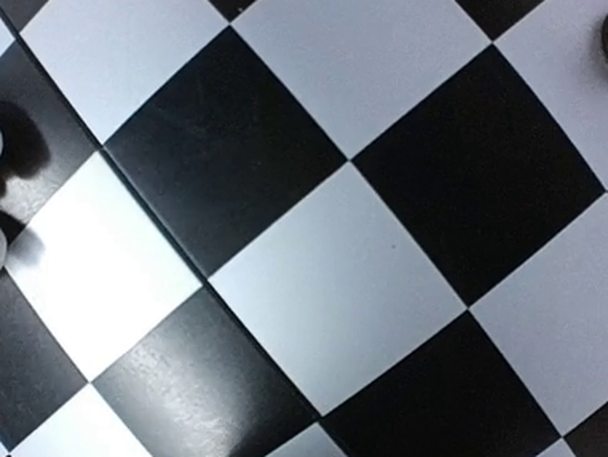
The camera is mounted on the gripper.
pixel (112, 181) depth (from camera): 9 cm
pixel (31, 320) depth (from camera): 10 cm
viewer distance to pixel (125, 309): 10 cm
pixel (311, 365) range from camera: 9 cm
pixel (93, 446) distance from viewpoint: 10 cm
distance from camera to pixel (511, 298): 9 cm
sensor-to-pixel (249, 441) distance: 9 cm
